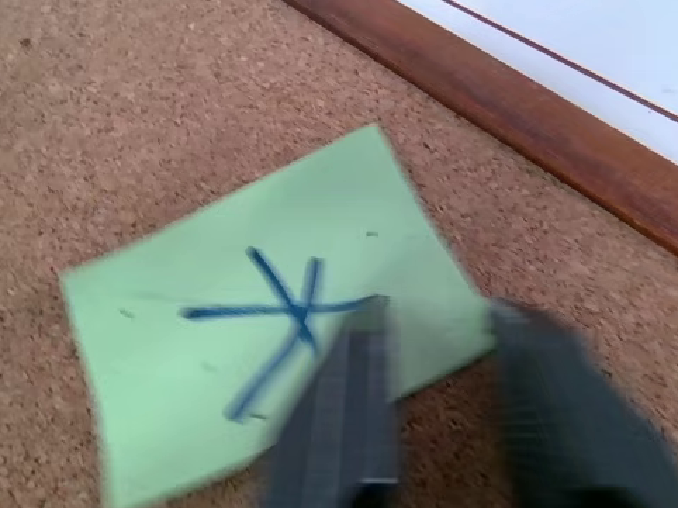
Under 96 mm from the camera, the spot at pixel (228, 69)?
A. No
B. Yes
-> A. No
What's the camera's distance to the spot at pixel (311, 142)?
A. 88 mm
B. 132 mm
C. 59 mm
D. 196 mm
-> B. 132 mm
Tell me how far it is between the spot at pixel (311, 142) and the spot at pixel (369, 114).
-> 16 mm
quick q: the spot at pixel (411, 322) farther from cam than the spot at pixel (394, 49)?
A. No
B. Yes
-> A. No
